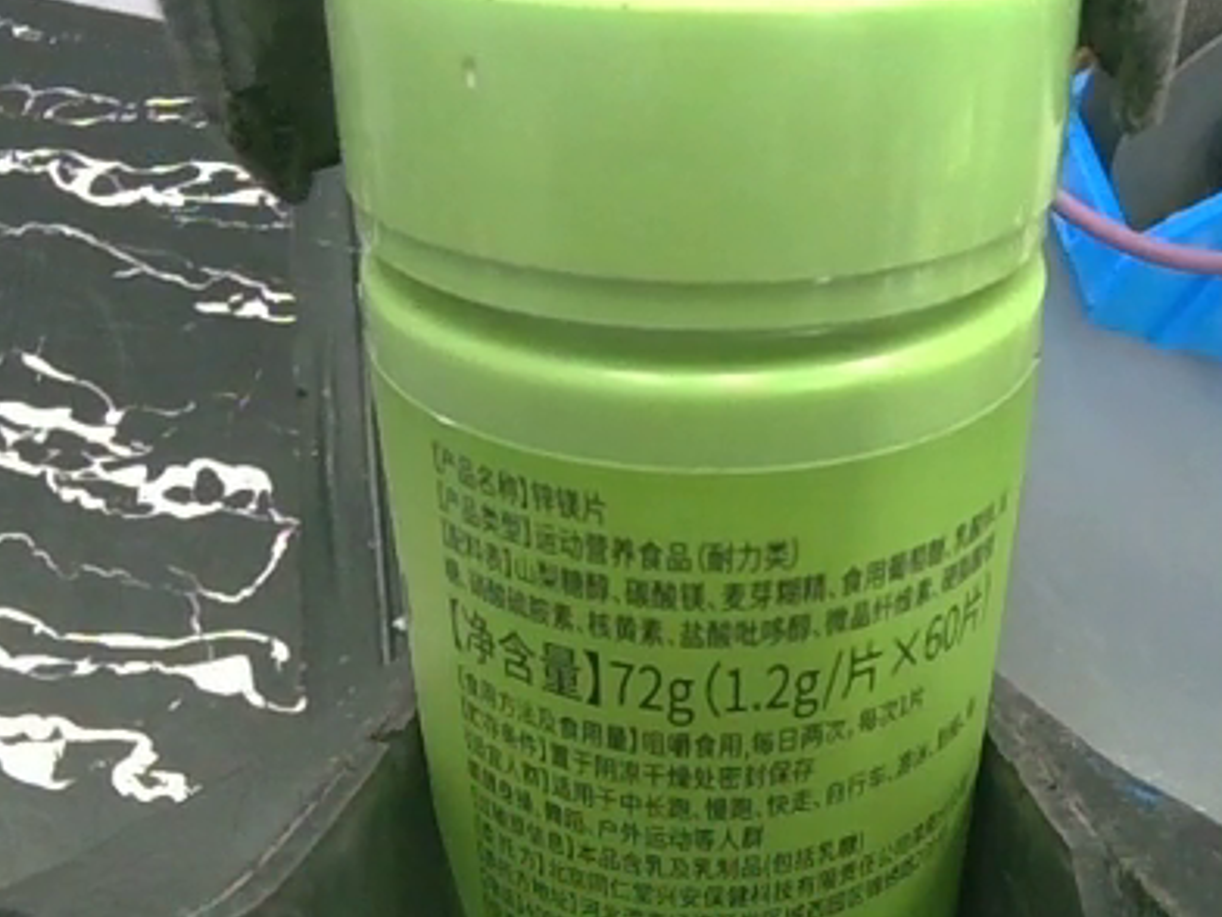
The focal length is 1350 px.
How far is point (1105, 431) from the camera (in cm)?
71.3
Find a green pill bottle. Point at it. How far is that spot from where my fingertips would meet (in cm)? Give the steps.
Where the fingertips would meet: at (698, 672), depth ≈ 14.9 cm
Green pill bottle: at (702, 95), depth ≈ 7.0 cm
Forward = object depth − fingertip depth = 7.0 − 14.9 = -7.9 cm
Right of the fingertips ≈ 0.1 cm
Down from the fingertips ≈ -3.9 cm
Total distance = √(forward² + right² + down²) = √((-7.9)² + 0.1² + (-3.9)²) = 8.8 cm
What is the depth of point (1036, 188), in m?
0.084
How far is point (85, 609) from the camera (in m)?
0.428
